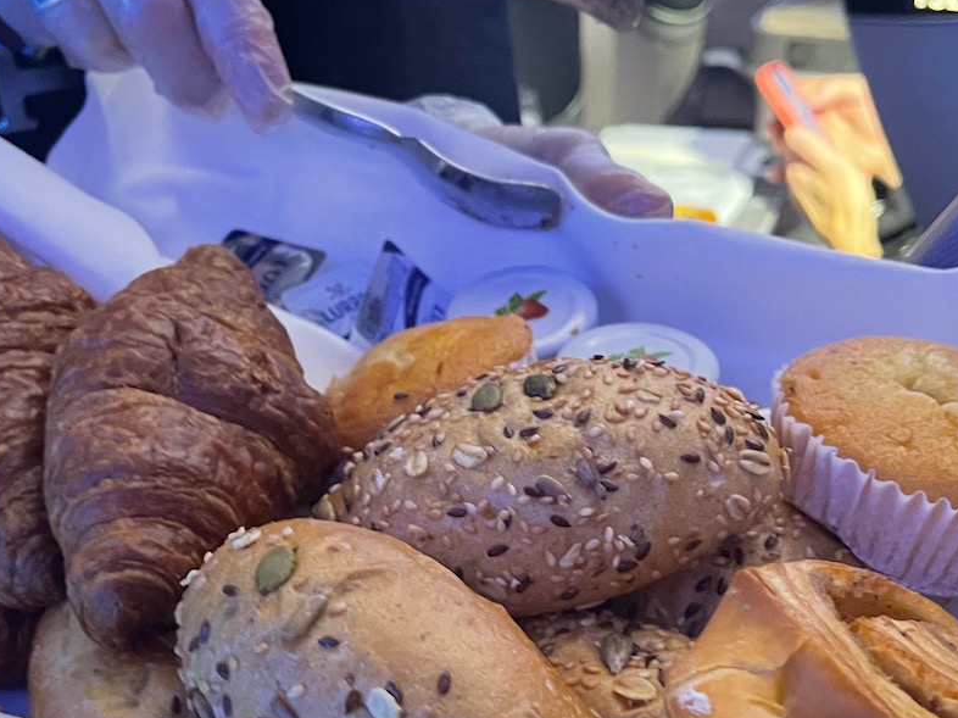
Estimate how far from the lens the muffin @ (931,458) is. Reply in plain English.
Its depth is about 33.8 centimeters.
Does the seeded bread roll @ (567,479) fit in 13 centimeters of space side to side?
Yes.
How long is it, the seeded bread roll @ (567,479)? Reply in plain English.
10.1 centimeters or so.
